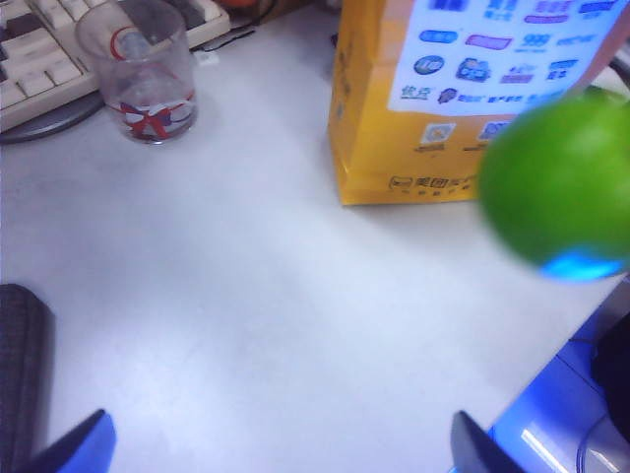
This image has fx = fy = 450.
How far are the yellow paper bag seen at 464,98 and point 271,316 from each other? It's about 19.6 cm.
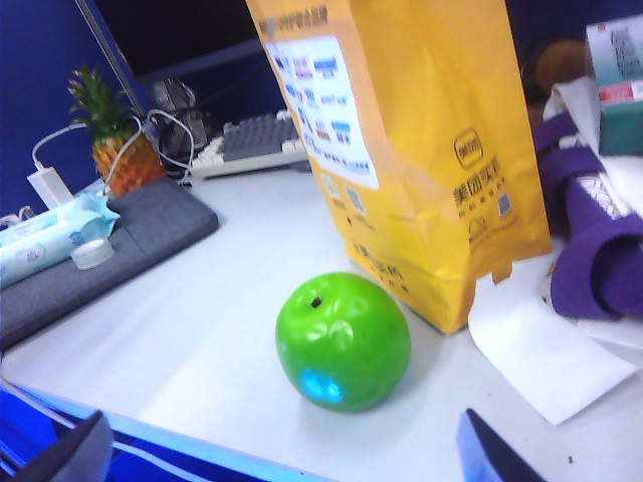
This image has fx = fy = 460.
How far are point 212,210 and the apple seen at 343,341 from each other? It's about 46.0 cm.
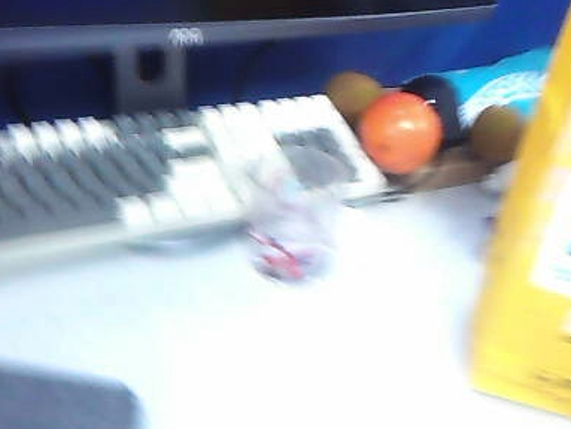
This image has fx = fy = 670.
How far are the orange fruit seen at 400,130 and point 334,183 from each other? It's about 10.5 cm.
